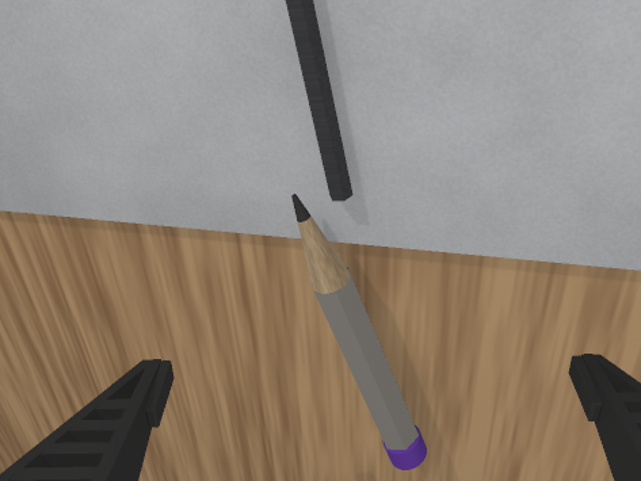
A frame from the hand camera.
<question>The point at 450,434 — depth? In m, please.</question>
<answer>0.194 m.</answer>
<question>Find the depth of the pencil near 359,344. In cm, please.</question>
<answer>16.3 cm.</answer>
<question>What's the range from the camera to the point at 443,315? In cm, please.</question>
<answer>16.6 cm.</answer>
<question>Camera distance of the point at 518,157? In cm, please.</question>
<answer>13.0 cm.</answer>
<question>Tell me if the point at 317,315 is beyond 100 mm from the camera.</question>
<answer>Yes.</answer>
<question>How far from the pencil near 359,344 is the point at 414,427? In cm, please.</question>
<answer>3.6 cm.</answer>
